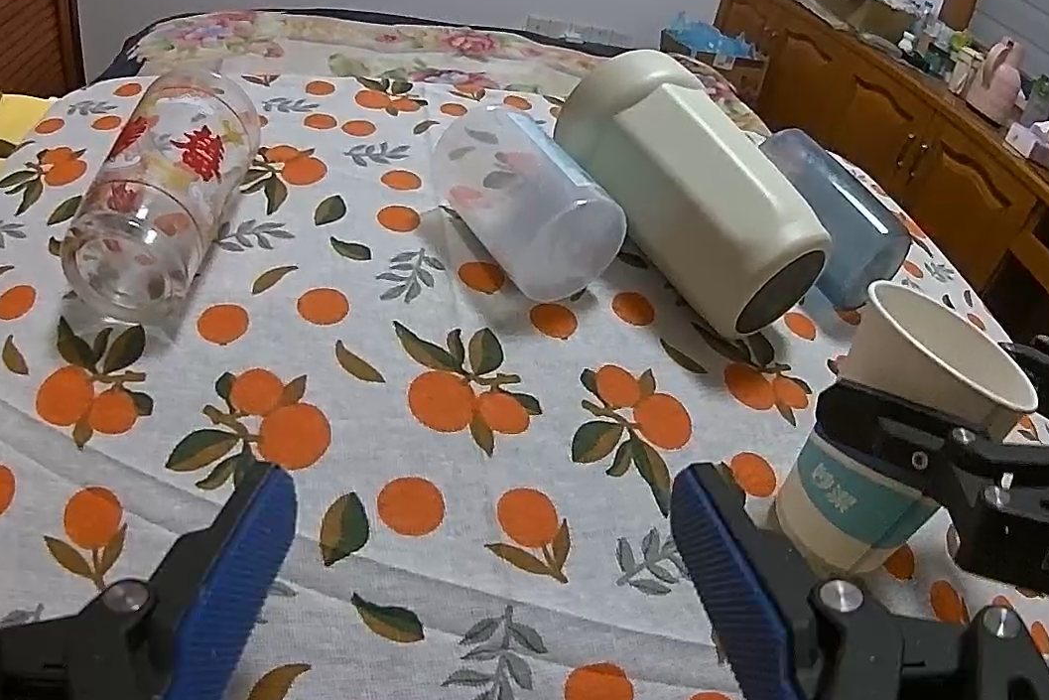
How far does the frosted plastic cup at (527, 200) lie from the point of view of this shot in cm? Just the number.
24.0

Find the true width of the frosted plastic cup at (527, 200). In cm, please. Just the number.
5.2

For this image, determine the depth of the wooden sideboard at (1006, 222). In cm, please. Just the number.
101.8

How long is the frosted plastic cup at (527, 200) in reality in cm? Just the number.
9.4

